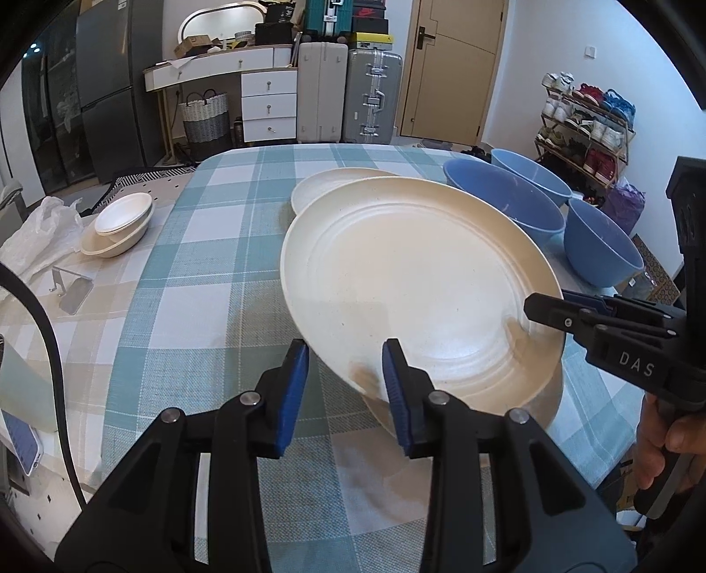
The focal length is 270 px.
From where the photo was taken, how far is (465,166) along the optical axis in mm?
396

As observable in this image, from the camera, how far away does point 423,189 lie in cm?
25.0

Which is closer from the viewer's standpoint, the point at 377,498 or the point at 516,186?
the point at 377,498

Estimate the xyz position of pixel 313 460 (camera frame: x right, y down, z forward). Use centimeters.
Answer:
(-2.6, 14.7, 18.1)

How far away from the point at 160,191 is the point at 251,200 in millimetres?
1684

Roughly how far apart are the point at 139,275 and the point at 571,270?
84.0cm

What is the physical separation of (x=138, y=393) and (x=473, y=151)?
2905 mm

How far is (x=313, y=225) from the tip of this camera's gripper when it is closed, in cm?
10.1

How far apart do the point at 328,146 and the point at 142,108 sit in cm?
206.9

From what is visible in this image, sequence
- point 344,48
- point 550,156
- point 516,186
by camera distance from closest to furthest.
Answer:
1. point 516,186
2. point 344,48
3. point 550,156

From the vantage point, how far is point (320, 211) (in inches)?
7.99

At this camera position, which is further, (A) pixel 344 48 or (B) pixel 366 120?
(B) pixel 366 120

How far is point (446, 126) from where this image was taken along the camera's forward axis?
8.705ft

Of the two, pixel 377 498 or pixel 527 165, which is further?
pixel 527 165

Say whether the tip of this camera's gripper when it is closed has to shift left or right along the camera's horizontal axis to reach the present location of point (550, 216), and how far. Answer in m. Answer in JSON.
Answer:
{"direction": "right", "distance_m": 0.321}

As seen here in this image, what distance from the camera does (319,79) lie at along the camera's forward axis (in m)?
1.656

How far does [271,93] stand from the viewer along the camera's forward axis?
167.8 cm

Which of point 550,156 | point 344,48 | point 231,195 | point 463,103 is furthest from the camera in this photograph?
point 463,103

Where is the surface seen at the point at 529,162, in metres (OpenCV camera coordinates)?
(0.438, -0.273, 0.500)

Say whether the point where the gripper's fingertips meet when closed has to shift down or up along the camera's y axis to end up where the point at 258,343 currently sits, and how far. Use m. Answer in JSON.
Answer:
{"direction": "down", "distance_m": 0.031}

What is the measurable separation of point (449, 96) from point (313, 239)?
10.407ft

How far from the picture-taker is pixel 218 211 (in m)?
0.410

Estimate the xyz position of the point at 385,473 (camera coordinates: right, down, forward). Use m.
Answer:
(0.032, 0.159, 0.176)

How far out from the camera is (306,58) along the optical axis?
150.4 cm

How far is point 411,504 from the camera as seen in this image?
15.6 cm

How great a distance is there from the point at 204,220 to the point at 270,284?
18.9 centimetres

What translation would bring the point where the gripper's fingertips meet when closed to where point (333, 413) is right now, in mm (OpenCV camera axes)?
(-11, 83, 82)
